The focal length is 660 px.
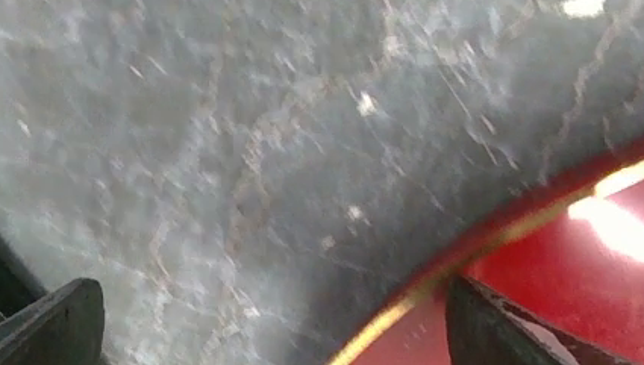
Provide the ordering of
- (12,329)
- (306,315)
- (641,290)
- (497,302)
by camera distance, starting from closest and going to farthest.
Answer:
(12,329) < (497,302) < (641,290) < (306,315)

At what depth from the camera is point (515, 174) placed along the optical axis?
142mm

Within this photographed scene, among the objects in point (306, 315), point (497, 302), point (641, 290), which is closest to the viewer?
point (497, 302)

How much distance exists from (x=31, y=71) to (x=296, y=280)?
0.080 meters

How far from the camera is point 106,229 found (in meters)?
0.164

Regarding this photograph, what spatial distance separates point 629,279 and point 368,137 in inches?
2.54

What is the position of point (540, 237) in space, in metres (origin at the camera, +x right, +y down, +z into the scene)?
(0.047, 0.012, 0.144)

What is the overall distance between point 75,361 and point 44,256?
0.189ft

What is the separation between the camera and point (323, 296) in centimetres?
16.3

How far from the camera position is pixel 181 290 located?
169mm

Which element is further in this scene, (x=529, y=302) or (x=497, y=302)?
(x=529, y=302)

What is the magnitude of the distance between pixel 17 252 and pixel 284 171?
0.080m

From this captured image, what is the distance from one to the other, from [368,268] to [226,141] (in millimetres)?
46

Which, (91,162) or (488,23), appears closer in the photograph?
(488,23)

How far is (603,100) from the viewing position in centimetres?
13.3

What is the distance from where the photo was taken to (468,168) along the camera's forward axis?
143mm

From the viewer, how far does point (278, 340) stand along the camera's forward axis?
172mm

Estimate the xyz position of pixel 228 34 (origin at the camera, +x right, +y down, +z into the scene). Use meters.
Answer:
(-0.020, -0.031, 0.137)

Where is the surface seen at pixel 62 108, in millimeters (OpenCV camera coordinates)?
(-61, -17, 150)

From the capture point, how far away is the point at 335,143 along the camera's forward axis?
0.475 feet

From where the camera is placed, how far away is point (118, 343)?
0.181m

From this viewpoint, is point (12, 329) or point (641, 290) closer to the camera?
point (12, 329)

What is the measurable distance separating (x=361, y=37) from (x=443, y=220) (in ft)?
0.148
